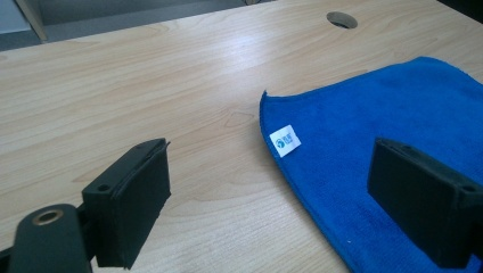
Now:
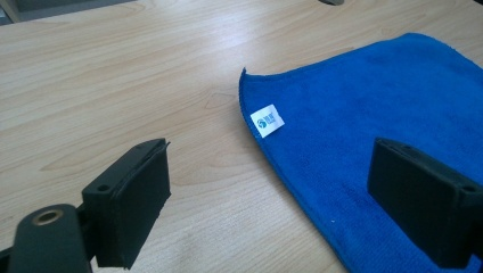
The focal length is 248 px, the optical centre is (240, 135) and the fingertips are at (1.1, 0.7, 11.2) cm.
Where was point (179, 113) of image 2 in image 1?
[200, 130]
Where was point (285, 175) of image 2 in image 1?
[302, 194]
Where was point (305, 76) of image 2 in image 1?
[321, 98]
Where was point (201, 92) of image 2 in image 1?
[221, 111]
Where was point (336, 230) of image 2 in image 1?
[352, 250]
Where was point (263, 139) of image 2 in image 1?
[282, 158]
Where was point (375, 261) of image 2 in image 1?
out of view
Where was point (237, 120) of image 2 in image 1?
[256, 139]
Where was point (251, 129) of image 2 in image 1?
[270, 148]
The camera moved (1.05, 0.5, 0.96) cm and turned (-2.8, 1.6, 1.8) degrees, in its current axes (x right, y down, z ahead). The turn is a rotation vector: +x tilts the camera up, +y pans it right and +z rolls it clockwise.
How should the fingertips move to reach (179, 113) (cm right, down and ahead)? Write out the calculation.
In image 1: (200, 130)
Lens distortion: small, but the point shifts too little to triangulate reliably
Depth by eye: about 21.1 cm
Right of the camera = (x - centre x) * depth / focal length = (179 - 240) * 21.1 / 248 = -5.2 cm
Down from the camera = (y - centre y) * depth / focal length = (113 - 135) * 21.1 / 248 = -1.9 cm
From the fingertips = (right, down, depth) - fingertips = (-5.2, -1.9, 21.1) - (1.1, 0.7, 11.2) = (-6.3, -2.6, 9.9) cm
Between the fingers? no
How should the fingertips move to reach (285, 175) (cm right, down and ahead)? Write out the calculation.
In image 1: (302, 194)
Lens distortion: small
With the camera's turn undone = (302, 194) rotated by (2.8, -1.6, -1.8) degrees = (296, 179)
Shift in x = 296 - 285 = 11 px
Pixels from centre = 296 - 240 = 56 px
Depth = (focal length * move right - pixels from centre * move ahead) / shift = (248 * 1.05 - 56 * 0.96) / 11 = (260.4 - 53.76) / 11 = 206.64 / 11 = 18.8 cm
Right of the camera = (x - centre x) * depth / focal length = (285 - 240) * 18.8 / 248 = 3.4 cm
Down from the camera = (y - centre y) * depth / focal length = (175 - 135) * 18.8 / 248 = 3.0 cm
From the fingertips = (right, down, depth) - fingertips = (3.4, 3.0, 18.8) - (1.1, 0.7, 11.2) = (2.3, 2.3, 7.6) cm
Between the fingers? no
